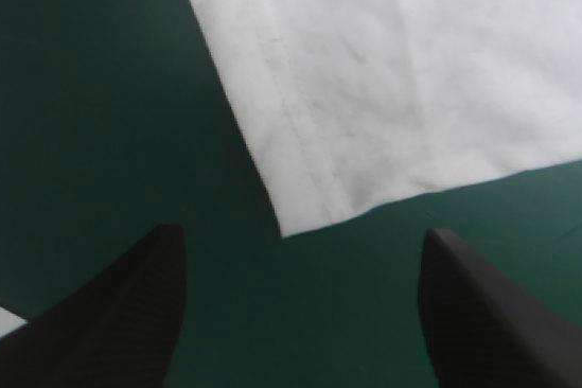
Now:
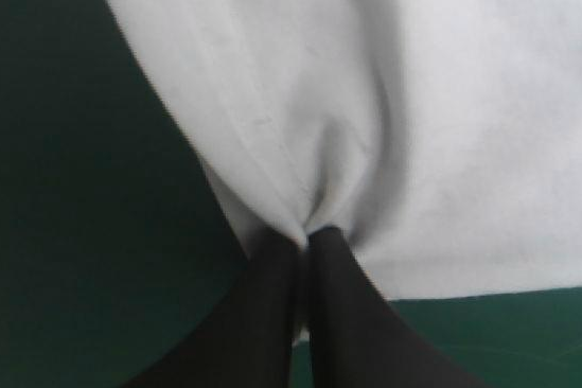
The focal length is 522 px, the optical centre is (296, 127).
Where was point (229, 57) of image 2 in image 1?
[260, 11]
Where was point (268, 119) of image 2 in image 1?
[289, 56]
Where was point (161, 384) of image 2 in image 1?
on the gripper
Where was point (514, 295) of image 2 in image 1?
[491, 193]
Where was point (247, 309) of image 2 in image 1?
on the gripper
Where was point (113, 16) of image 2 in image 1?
out of view
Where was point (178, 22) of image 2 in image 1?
out of view
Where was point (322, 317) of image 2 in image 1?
on the gripper
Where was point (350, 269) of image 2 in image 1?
on the gripper
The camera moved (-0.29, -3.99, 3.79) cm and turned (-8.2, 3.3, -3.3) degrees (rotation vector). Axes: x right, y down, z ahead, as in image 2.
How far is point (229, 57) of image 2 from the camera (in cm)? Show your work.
Same point in image 1: (260, 11)
Lens distortion: small
Corrected for the turn = (260, 11) rotated by (8.2, -3.3, 3.3) degrees = (237, -74)
Disparity in y = -74 - 57 = -131 px
Pixels from centre = -74 - 127 = -201 px
Depth = (focal length * move down - pixels from centre * move ahead) / disparity = (522 * (-3.99) - (-201) * 3.79) / (-131) = (-2082.78 - (-761.79)) / (-131) = -1320.99 / (-131) = 10.1 cm
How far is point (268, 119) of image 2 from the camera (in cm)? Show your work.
Same point in image 1: (289, 56)
Lens distortion: small
Corrected for the turn = (289, 56) rotated by (8.2, -3.3, 3.3) degrees = (265, -24)
Disparity in y = -24 - 119 = -143 px
Pixels from centre = -24 - 127 = -151 px
Depth = (focal length * move down - pixels from centre * move ahead) / disparity = (522 * (-3.99) - (-151) * 3.79) / (-143) = (-2082.78 - (-572.29)) / (-143) = -1510.49 / (-143) = 10.6 cm
